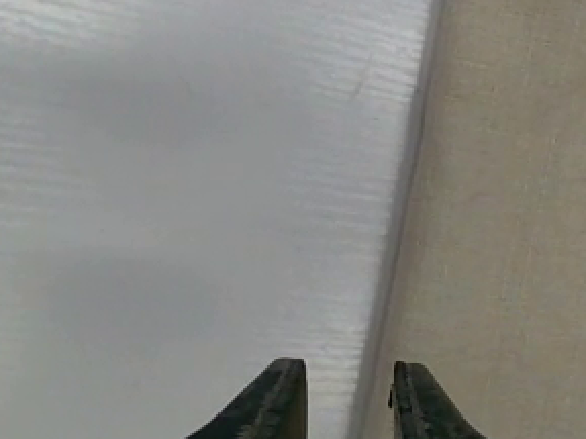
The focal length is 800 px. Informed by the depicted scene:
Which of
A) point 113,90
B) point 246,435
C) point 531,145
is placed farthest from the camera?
point 531,145

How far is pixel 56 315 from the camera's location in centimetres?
23.1

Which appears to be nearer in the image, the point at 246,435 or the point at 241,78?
the point at 246,435

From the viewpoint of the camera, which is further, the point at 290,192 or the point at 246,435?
the point at 290,192

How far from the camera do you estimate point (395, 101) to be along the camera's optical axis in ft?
0.776

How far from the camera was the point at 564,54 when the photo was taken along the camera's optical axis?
24.2 cm

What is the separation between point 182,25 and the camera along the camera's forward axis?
0.732ft

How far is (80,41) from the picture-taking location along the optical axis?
22.0 centimetres

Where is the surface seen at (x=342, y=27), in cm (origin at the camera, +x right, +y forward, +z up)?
(1.4, 23.1, 5.4)

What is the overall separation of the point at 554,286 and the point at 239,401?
6.49 inches

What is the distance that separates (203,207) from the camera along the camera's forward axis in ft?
0.762

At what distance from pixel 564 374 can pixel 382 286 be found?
0.239ft

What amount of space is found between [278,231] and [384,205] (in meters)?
0.033

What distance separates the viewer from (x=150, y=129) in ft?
0.742

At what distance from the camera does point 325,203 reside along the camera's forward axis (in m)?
0.239

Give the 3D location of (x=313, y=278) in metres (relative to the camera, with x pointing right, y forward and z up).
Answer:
(0.006, 0.242, -0.018)

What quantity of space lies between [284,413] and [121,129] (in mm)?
123

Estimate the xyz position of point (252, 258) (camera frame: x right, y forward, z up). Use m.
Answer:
(-0.012, 0.237, -0.012)

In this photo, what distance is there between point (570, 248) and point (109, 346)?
0.482ft

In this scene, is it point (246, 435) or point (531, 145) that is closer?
point (246, 435)

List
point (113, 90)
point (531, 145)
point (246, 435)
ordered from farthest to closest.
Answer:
point (531, 145)
point (113, 90)
point (246, 435)

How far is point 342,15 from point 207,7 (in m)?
0.037

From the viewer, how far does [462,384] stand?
255 mm
